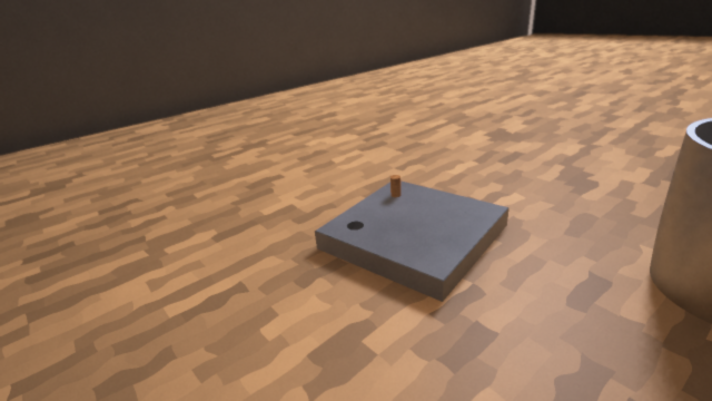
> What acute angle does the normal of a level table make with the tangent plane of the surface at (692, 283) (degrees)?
around 4 degrees
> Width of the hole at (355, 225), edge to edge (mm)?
around 11 mm
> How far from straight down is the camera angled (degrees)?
around 63 degrees
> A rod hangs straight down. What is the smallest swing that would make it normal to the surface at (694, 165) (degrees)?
around 90 degrees
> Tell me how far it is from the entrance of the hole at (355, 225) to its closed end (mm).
around 5 mm
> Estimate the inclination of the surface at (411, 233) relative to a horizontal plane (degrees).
around 0 degrees
